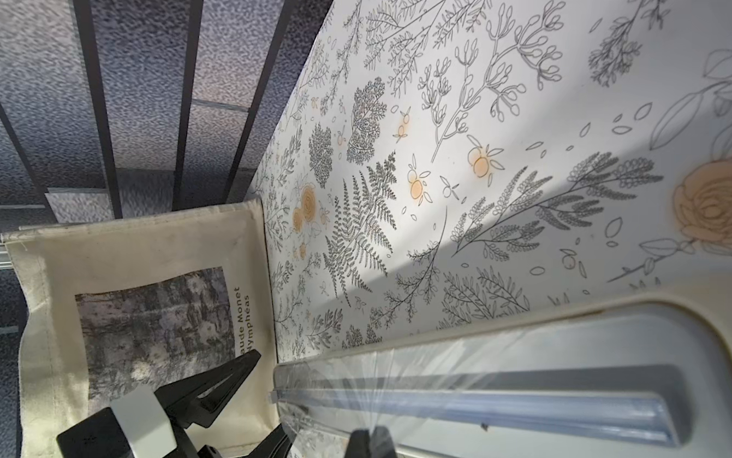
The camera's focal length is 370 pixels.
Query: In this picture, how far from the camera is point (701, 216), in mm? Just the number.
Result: 131
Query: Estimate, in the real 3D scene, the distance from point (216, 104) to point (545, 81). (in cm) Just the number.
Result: 43.8
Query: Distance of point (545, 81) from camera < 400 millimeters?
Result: Yes
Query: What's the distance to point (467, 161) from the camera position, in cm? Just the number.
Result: 22.0
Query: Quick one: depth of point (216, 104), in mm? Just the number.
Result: 497
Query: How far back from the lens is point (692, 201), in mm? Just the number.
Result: 132
